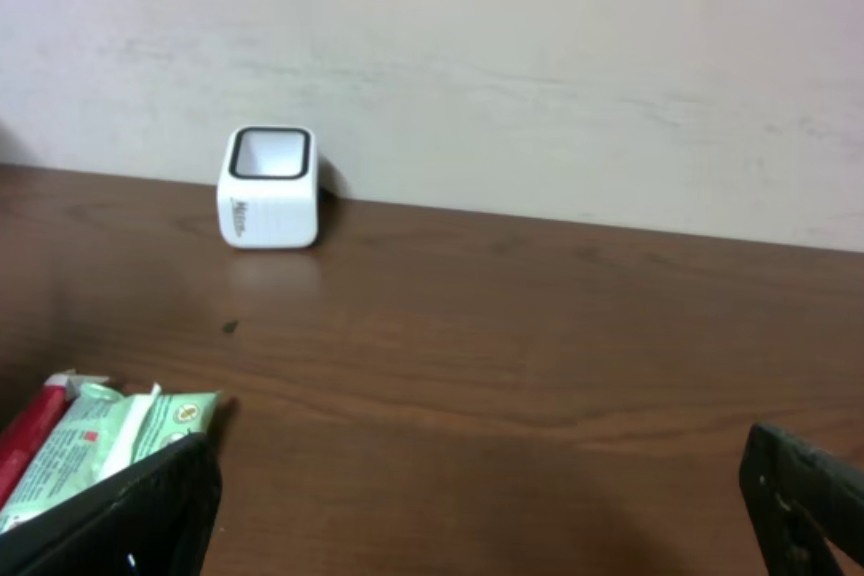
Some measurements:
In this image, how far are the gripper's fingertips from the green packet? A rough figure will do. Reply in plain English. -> Distance is 26 centimeters.
